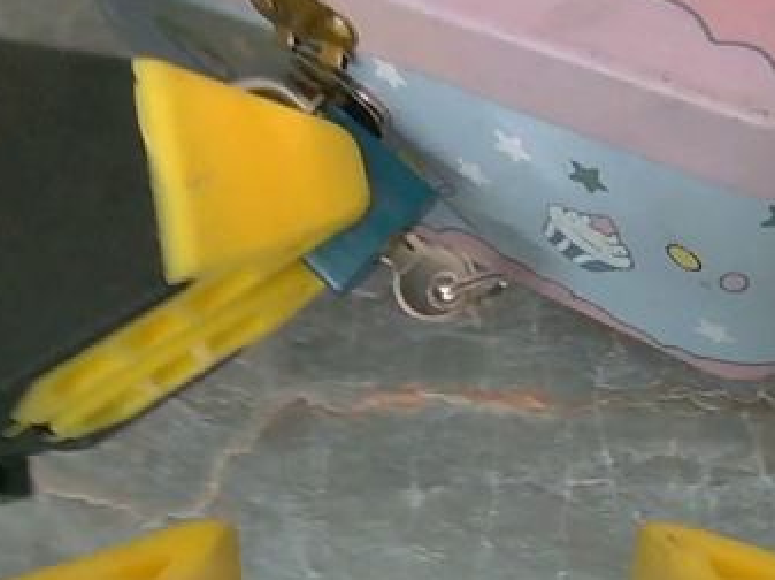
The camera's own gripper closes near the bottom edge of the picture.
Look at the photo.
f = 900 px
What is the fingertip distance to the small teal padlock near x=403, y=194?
7.2 centimetres
